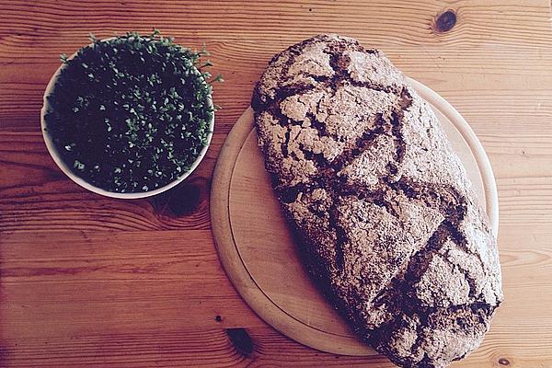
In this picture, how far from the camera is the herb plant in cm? About 78.1 centimetres.
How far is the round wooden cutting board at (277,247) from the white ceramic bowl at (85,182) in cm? Around 19.3 centimetres.
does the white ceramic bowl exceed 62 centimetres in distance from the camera Yes.
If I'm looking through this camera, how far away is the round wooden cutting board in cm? Around 87.8 centimetres.
